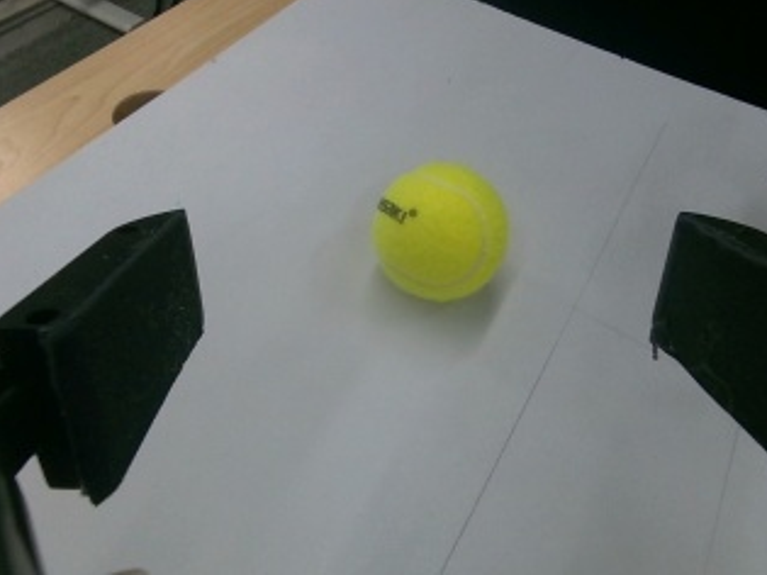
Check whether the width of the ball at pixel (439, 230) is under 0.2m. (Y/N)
Y.
